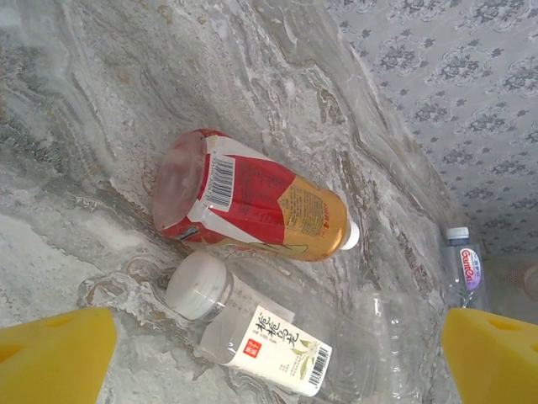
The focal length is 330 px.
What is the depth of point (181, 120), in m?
0.253
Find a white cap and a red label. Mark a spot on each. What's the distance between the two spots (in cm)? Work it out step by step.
White cap: pixel (197, 285), depth ≈ 19.4 cm
Red label: pixel (253, 347), depth ≈ 20.5 cm
Gap across the image ≈ 5.2 cm
Depth gap = 20.5 - 19.4 = 1.1 cm
Straight-line distance = √(gap across the image² + depth gap²) = √(5.2² + 1.1²) = 5.3 cm
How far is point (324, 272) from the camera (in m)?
0.339
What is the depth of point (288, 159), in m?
0.330
